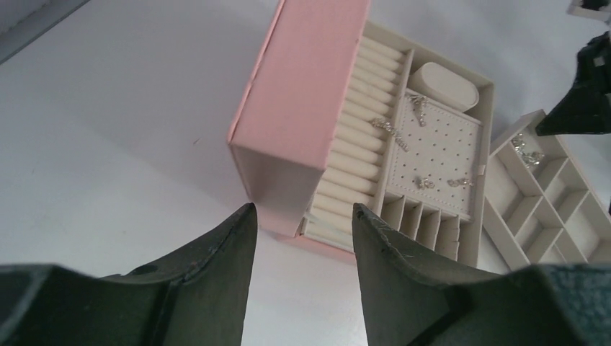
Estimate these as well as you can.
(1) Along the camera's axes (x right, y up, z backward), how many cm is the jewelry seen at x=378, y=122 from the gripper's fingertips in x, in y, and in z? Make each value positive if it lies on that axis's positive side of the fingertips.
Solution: (7.0, 6.7, -14.7)
